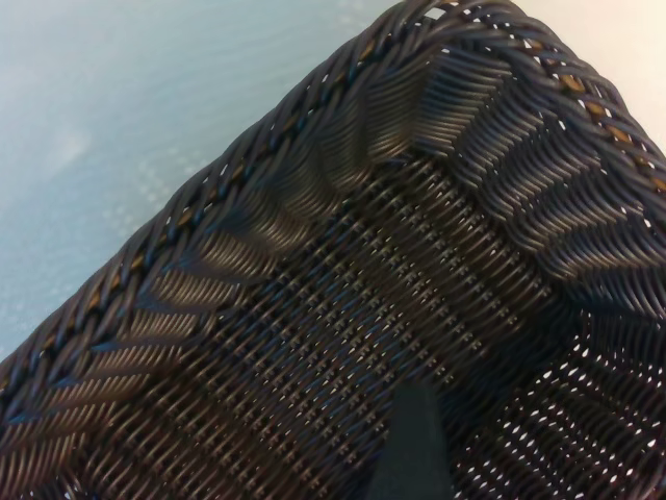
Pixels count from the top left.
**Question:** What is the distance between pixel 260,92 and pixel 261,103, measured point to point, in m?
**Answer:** Best guess: 0.006 m.

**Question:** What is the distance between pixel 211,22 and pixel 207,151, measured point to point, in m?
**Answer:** Best guess: 0.067 m.

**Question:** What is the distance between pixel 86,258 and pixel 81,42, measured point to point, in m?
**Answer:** Best guess: 0.114 m.

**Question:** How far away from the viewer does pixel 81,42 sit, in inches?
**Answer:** It's 11.1 in away.

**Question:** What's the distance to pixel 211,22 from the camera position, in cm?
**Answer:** The camera is 28.3 cm from pixel 211,22.

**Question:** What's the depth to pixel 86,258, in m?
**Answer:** 0.295 m, roughly.

